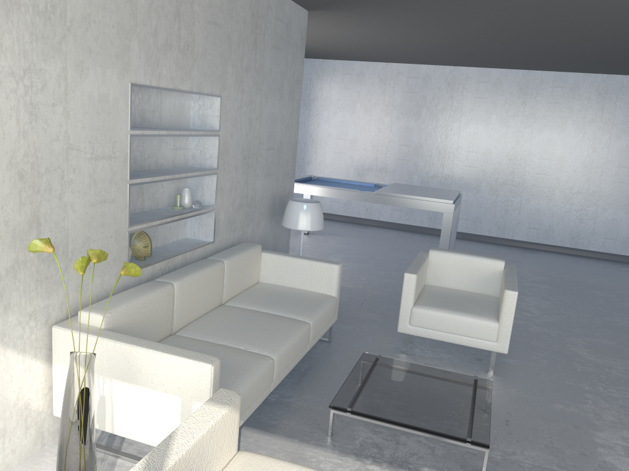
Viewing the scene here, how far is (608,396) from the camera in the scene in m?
3.50

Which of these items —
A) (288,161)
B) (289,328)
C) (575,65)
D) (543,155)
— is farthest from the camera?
(543,155)

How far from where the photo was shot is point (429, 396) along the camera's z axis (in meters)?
2.90

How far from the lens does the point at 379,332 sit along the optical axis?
13.9 feet

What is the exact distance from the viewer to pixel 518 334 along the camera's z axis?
4.46 metres

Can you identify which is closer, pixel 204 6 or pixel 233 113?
pixel 204 6

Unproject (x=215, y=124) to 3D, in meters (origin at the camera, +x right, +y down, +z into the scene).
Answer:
(-0.65, -0.74, 3.60)

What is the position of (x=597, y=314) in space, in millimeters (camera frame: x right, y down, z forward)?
(2695, 751, 5180)

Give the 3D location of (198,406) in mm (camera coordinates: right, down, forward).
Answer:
(-469, 693, 2206)

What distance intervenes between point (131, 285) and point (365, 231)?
5538 mm

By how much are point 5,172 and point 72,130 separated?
0.38m

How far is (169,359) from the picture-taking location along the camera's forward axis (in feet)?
7.27

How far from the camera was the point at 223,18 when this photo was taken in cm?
344

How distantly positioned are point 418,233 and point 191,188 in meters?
5.27

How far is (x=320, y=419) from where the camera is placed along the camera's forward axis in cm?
294

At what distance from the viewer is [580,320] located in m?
4.96

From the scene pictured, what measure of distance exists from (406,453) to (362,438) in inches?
9.3

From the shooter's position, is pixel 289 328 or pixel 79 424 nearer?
pixel 79 424

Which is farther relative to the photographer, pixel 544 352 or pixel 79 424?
pixel 544 352

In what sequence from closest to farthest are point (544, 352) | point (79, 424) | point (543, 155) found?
point (79, 424), point (544, 352), point (543, 155)

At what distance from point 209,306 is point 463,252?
80.2 inches

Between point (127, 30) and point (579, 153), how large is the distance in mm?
6679

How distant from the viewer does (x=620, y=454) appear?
9.35ft
